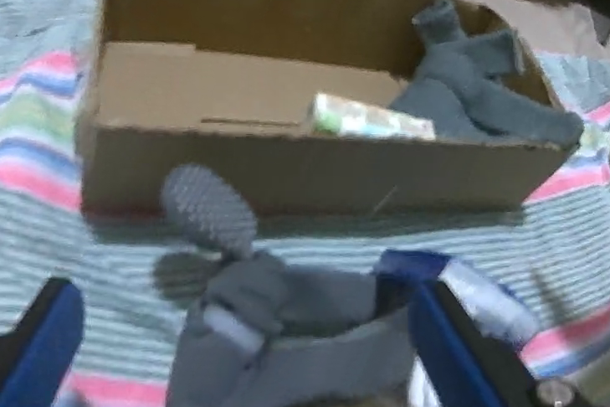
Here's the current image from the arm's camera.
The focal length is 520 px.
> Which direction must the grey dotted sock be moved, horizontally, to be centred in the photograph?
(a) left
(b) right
b
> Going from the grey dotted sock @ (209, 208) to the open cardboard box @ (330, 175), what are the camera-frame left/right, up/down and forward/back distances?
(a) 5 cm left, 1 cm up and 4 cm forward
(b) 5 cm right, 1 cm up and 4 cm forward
b
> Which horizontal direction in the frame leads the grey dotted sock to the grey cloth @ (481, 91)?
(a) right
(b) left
a
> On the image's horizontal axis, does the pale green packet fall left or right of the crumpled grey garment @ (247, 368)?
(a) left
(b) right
b
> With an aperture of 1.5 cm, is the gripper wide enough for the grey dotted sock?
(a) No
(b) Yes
a
